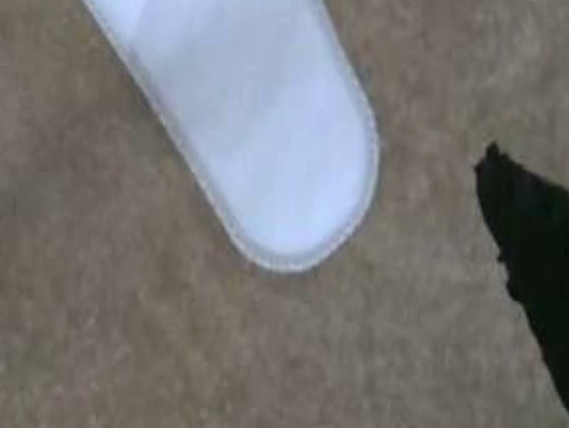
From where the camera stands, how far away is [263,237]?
33.6 cm

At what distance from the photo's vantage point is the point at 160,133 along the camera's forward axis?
0.32m

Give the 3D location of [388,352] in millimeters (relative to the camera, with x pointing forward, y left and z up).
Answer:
(390, -56, -59)

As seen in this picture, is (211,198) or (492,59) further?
(492,59)

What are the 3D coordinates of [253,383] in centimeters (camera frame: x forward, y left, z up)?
(36.4, 1.9, -7.0)

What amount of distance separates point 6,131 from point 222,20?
4.39 inches

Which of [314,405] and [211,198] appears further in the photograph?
[314,405]

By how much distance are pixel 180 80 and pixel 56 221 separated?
81 millimetres

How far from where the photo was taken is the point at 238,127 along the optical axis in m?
0.32

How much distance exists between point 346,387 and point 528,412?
0.397ft

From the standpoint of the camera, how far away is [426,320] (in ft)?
1.29

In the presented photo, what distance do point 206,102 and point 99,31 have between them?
5.8cm

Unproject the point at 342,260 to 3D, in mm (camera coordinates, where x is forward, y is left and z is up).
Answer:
(369, -30, -19)

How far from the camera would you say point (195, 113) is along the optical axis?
0.32 m

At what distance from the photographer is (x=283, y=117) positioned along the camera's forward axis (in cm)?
32.9

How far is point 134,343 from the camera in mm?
337

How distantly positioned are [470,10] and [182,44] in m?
0.16

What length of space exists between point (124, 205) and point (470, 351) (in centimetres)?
21.5

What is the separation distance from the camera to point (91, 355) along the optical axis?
1.082 feet

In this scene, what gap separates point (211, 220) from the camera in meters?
0.34

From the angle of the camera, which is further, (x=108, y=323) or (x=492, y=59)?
(x=492, y=59)
